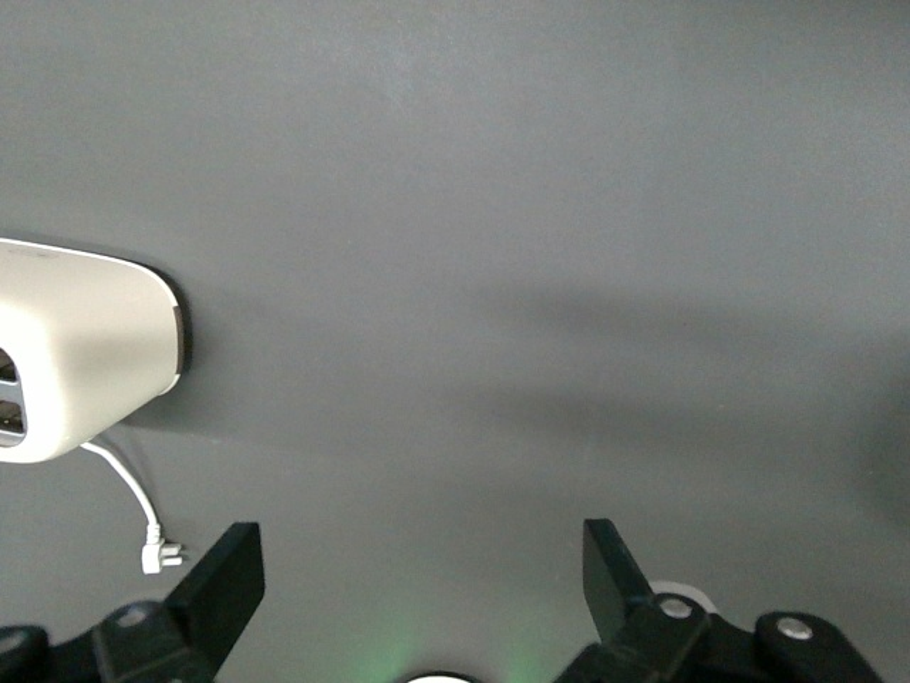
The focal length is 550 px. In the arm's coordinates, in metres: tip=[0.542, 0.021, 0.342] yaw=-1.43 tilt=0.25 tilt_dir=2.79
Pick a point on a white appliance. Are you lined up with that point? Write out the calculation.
White appliance: pixel (73, 370)
Spot straight below the gripper: (492, 300)
Offset right in the image ~ -0.295 m
Offset up in the image ~ -0.020 m
Image right, in the arm's axes = (cos(yaw), sin(yaw)) = (cos(-1.43), sin(-1.43)) = (0.140, -0.990)
Image up, in the arm's axes = (-sin(yaw), cos(yaw)) = (0.990, 0.140)
Move = offset right * image right + offset up * image up = -0.295 * (0.140, -0.990) + (-0.020) * (0.990, 0.140) = (-0.061, 0.289) m
Goal = tip + move = (0.542, 0.021) + (-0.061, 0.289) = (0.481, 0.310) m
Length of the move = sqrt((-0.061)**2 + 0.289**2) = 0.295 m
Lined up (within 0.02 m)? 0.295 >= 0.02, so no
